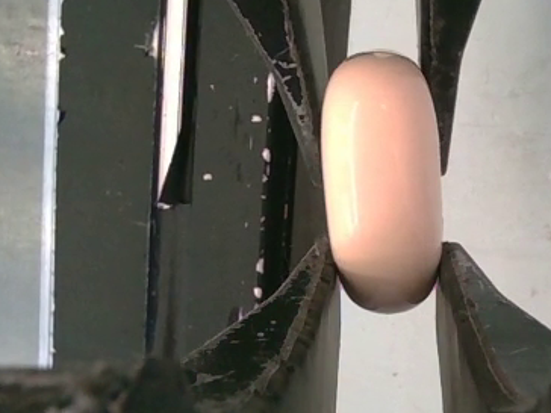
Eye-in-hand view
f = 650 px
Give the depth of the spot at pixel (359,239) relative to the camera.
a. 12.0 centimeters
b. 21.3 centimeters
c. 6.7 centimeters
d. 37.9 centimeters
a
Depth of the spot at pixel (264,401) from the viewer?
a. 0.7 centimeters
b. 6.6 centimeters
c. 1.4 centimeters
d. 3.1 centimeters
b
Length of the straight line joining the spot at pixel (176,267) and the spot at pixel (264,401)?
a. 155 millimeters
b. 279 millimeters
b
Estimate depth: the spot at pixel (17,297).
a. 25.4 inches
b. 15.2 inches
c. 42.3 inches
b
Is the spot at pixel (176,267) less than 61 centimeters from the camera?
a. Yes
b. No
a
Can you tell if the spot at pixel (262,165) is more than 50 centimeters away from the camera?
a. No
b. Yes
a
